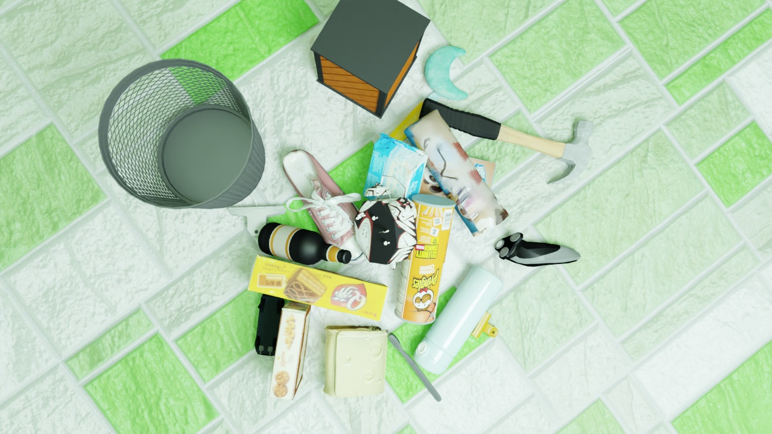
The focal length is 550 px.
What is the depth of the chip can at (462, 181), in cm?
97.0
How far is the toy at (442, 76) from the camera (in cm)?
104.0
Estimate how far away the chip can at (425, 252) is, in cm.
96.4
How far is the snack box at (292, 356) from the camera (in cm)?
94.0
